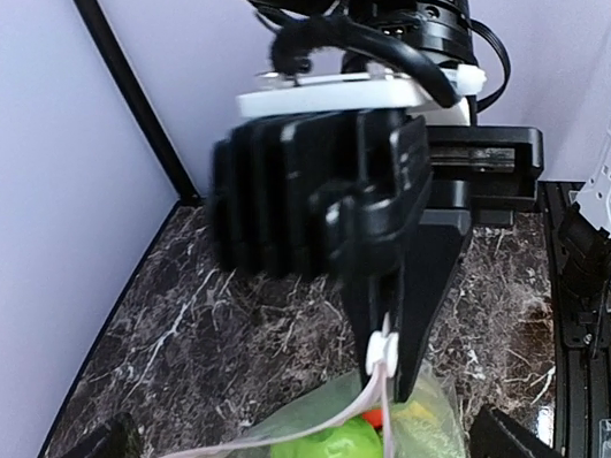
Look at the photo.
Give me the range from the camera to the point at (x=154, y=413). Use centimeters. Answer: 49.8 centimeters.
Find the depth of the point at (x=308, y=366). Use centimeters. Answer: 50.0 centimeters.
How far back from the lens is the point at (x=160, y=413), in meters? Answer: 0.496 meters.
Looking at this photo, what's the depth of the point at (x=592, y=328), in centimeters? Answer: 40.1 centimeters.
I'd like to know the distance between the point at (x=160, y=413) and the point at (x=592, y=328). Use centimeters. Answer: 59.5 centimeters.
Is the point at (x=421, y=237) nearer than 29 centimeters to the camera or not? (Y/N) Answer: Y.
